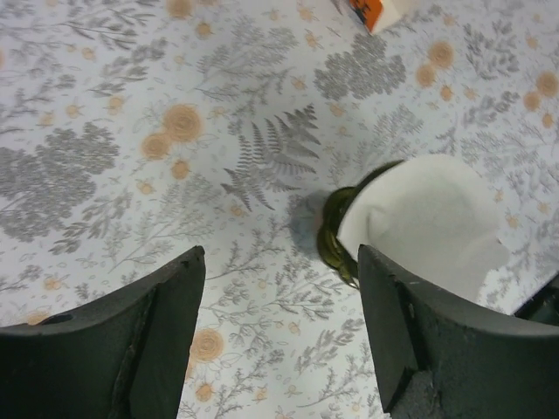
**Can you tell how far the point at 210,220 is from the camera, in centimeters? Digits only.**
40.9

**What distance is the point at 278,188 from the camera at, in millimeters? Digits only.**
426

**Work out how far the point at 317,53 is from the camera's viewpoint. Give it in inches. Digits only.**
17.4

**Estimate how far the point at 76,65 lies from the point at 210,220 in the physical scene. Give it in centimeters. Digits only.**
23.2

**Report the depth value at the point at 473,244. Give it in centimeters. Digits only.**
22.3

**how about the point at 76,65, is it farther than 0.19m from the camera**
yes

